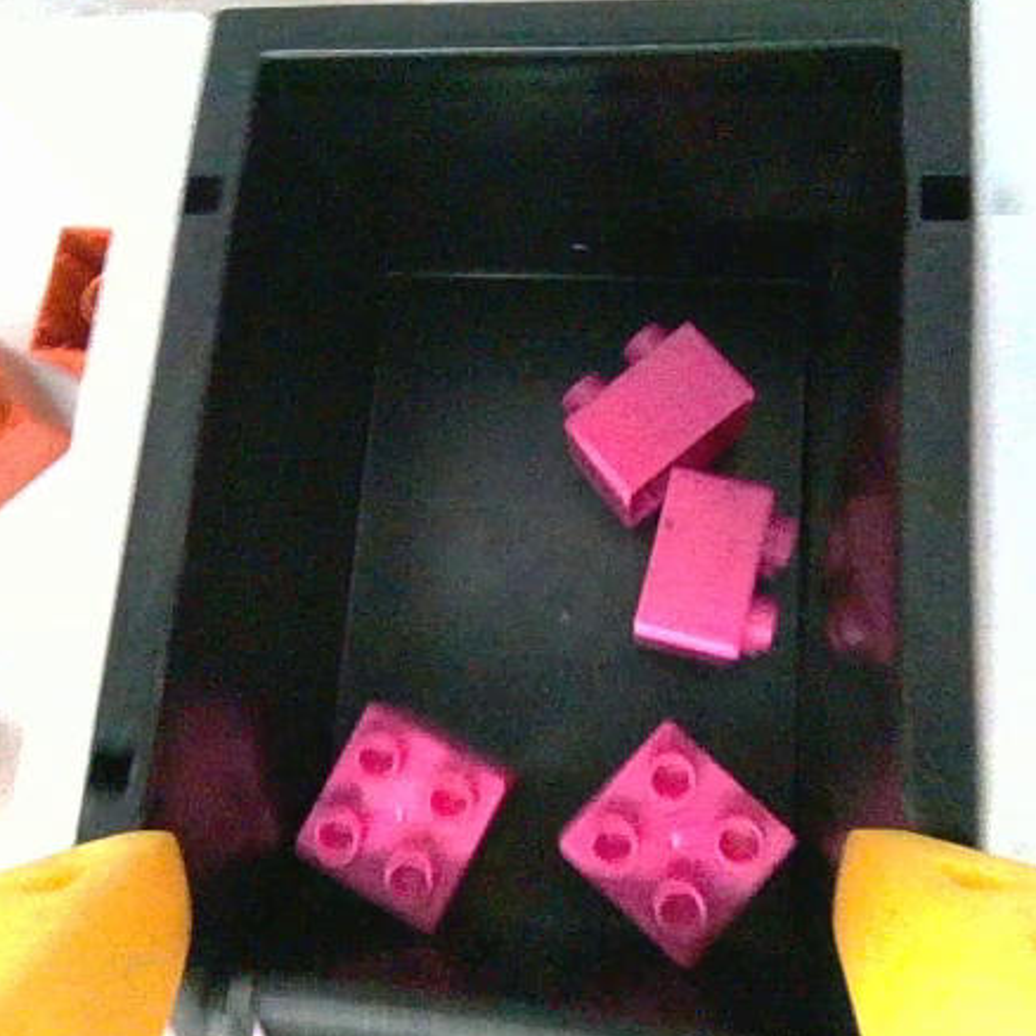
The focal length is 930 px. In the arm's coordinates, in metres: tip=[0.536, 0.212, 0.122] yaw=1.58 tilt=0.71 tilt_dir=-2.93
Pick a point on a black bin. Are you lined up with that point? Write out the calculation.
Black bin: at (578, 17)
Spot straight below the gripper: (585, 820)
Gap right in the picture ≈ 0.007 m
Gap up in the picture ≈ 0.125 m
Picture right, in the arm's axes = (cos(yaw), sin(yaw)) = (cos(1.58), sin(1.58)) = (-0.009, 1.000)
Picture up, in the arm's axes = (-sin(yaw), cos(yaw)) = (-1.000, -0.009)
Move = gap right × picture right + gap up × picture up = 0.007 × (-0.009, 1.000) + 0.125 × (-1.000, -0.009) = (-0.125, 0.006) m
New position = tip + move = (0.536, 0.212) + (-0.125, 0.006) = (0.411, 0.218) m
Length of the move = √((-0.125)² + 0.006²) = 0.125 m
Lined up (within 0.02 m)? 0.125 ≥ 0.02, so no
